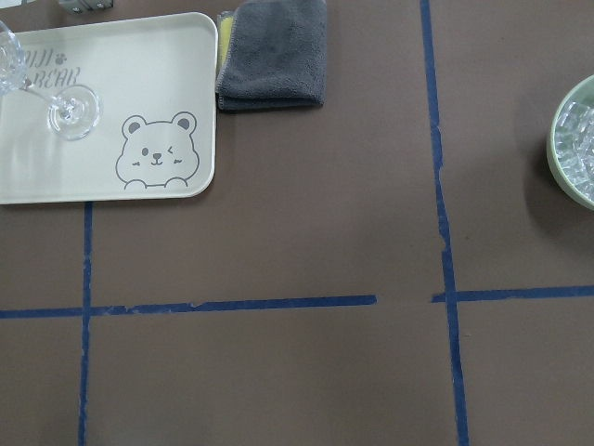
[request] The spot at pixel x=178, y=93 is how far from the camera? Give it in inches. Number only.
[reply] 19.9
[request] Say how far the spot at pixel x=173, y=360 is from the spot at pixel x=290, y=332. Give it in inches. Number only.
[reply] 5.2
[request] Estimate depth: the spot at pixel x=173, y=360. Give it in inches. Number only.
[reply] 18.1
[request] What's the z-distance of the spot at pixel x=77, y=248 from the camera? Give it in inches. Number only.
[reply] 19.6
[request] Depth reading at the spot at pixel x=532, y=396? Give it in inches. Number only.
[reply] 15.6
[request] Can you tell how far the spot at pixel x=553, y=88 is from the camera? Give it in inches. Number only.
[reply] 17.2
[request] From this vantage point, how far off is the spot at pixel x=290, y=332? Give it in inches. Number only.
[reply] 17.5
